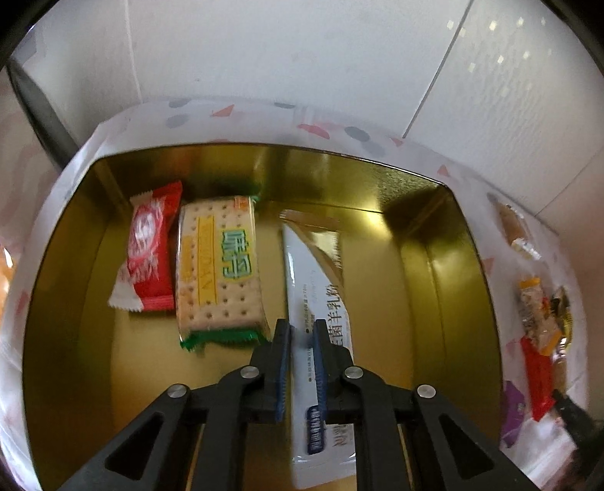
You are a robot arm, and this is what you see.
- Which object, the surface at (456, 398) or the surface at (132, 92), has more distance to the camera?
- The surface at (132, 92)
- how far away is the surface at (381, 96) from the camera in this shot
Give it in inches. No need to be exact.
- About 9 inches
- How far does the surface at (118, 162) lie from the point of view of this shot? Give it in inches. No need to be exact.
- About 5 inches
- How far away does the surface at (174, 219) sit from the point where this was shot? Give it in inches. No need to be exact.
- About 6 inches
- From this vantage point, how far off is the surface at (143, 149)? Give it in inches. No need to be exact.
- About 5 inches
- Tell me how far it is between the surface at (381, 96) and the surface at (267, 262). Give it in inches. No need to be exact.
- About 10 inches
- Length of the straight line joining the surface at (143, 149) and the surface at (174, 219)? Give it in inches. No need to be exact.
- About 2 inches
- How much distance separates the camera from the surface at (267, 262)? Give it in inches. No need to be exact.
- About 6 inches
